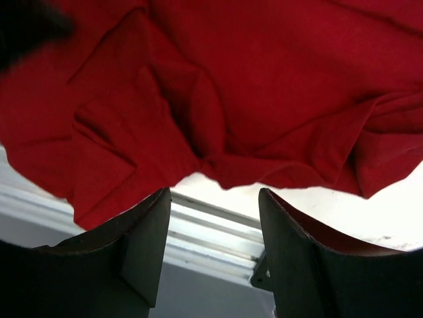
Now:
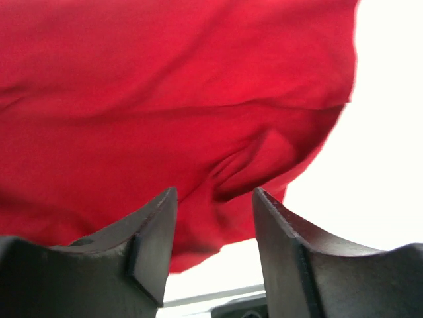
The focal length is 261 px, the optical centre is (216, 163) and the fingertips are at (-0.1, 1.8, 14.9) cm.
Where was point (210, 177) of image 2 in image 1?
[375, 103]
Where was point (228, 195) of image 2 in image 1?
[378, 131]
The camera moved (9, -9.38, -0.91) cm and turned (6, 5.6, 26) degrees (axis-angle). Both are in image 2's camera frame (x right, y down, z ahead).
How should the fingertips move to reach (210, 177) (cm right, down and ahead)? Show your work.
Same point in image 1: (375, 103)
Lens distortion: small
Corrected for the turn = (375, 103) rotated by (-6, -5.6, -26) degrees = (306, 79)
Disparity in y = 79 − 177 = -98 px
Pixels from centre = 79 − 163 = -84 px
Depth = (focal length × move down − pixels from centre × move ahead) / disparity = (261 × (-9.38) − (-84) × (-0.91)) / (-98) = (-2448.18 − 76.44) / (-98) = -2524.62 / (-98) = 25.8 cm
Right of the camera = (x − centre x) × depth / focal length = (210 − 216) × 25.8 / 261 = -0.6 cm
Down from the camera = (y − centre y) × depth / focal length = (177 − 163) × 25.8 / 261 = 1.4 cm
From the fingertips = (right, down, depth) − fingertips = (-0.6, 1.4, 25.8) − (-0.1, 1.8, 14.9) = (-0.5, -0.4, 10.9) cm
Between the fingers? no
